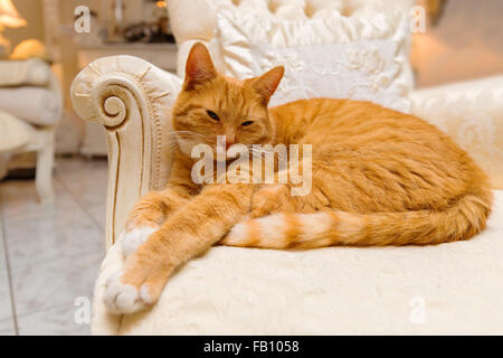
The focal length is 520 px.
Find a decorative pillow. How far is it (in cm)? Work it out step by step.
Position in the image: (321, 55)
Edges: (216, 41), (408, 66)
Apparent size = sqrt((408 - 216)^2 + (66 - 41)^2) = 194 px
Physical size: about 34.7 cm
Distance = focal length * physical size / apparent size = 520 * 34.7 / 194 = 93.0 cm
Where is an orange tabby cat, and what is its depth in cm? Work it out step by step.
Position in the image: (340, 201)
Edges: (139, 201), (474, 165)
Apparent size = sqrt((474 - 139)^2 + (201 - 165)^2) = 337 px
Physical size: about 42.8 cm
Distance = focal length * physical size / apparent size = 520 * 42.8 / 337 = 66.0 cm
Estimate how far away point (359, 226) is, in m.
0.603
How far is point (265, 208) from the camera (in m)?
0.649
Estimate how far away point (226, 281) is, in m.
0.530
